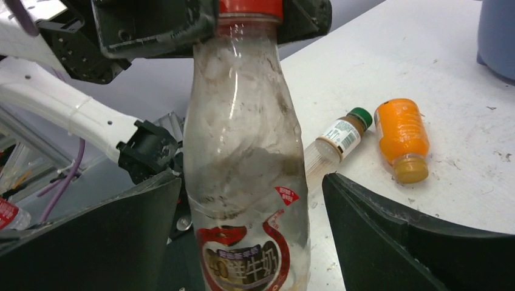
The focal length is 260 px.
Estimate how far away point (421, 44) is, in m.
0.56
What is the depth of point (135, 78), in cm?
63.6
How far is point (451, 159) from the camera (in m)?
0.37
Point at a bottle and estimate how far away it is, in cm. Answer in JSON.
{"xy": [398, 118], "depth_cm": 36.9}
